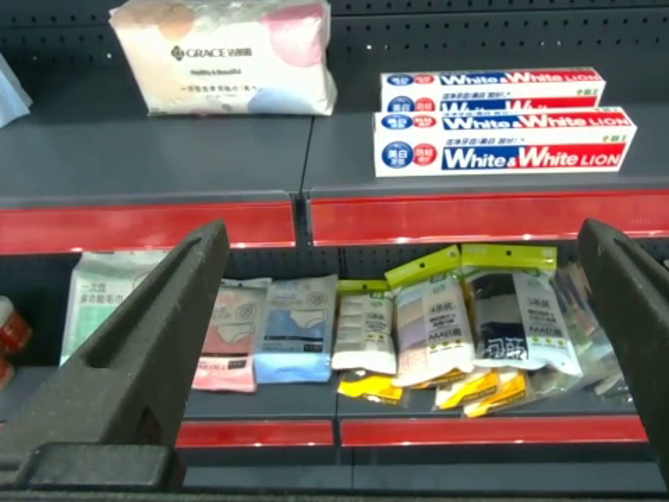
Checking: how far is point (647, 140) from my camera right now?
40.0 centimetres

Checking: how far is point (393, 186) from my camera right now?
36.4 centimetres

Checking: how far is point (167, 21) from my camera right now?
43.4 centimetres

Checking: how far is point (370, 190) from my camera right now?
36.3 centimetres

